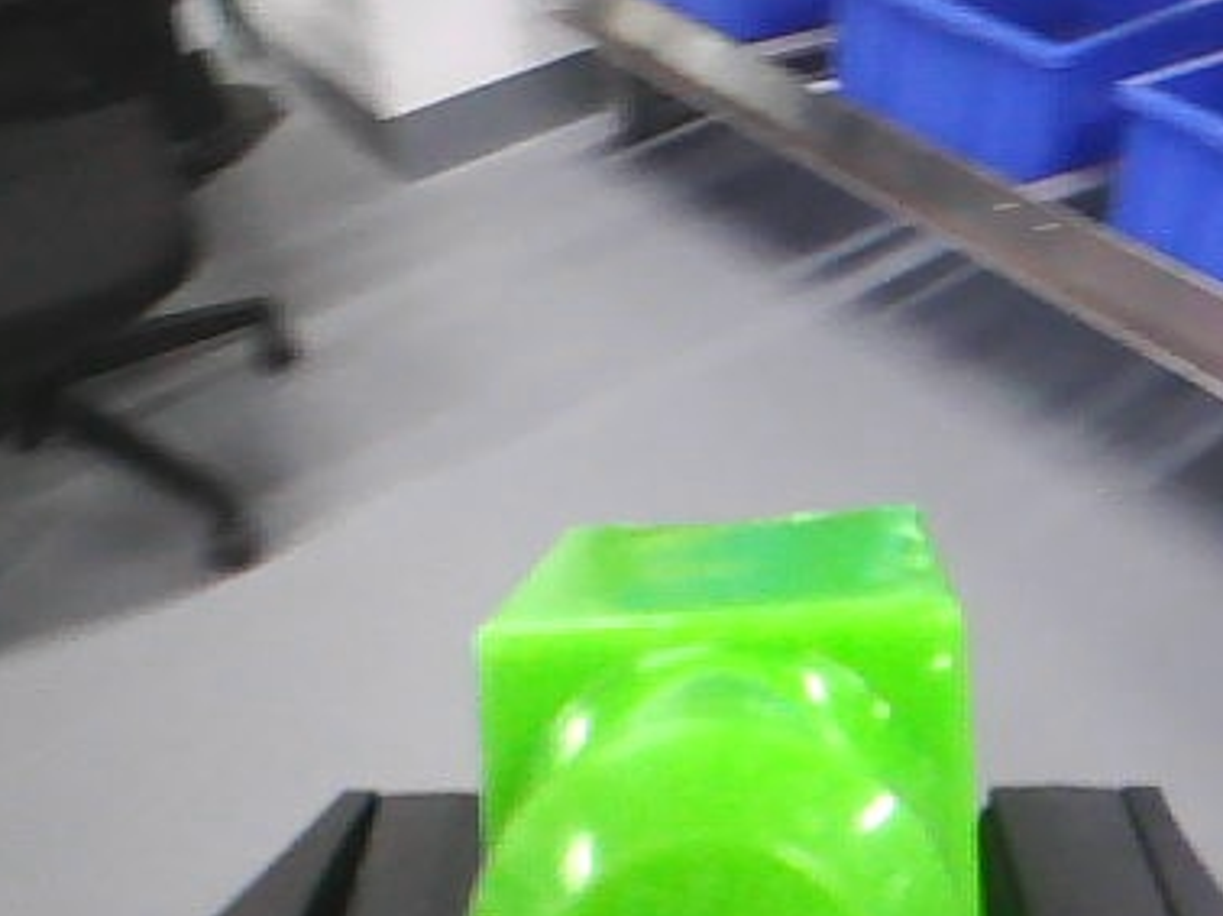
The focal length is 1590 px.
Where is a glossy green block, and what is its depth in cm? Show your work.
Location: (732, 674)
Edges: (470, 898), (981, 898)
Span in the image = 981 - 470 = 511 px
Actual span ~ 3.0 cm
Depth = focal length * actual span / span in the image = 1590 * 3.0 / 511 = 9.3 cm
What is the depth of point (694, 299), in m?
2.131
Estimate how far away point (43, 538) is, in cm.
182.1
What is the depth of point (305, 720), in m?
1.589
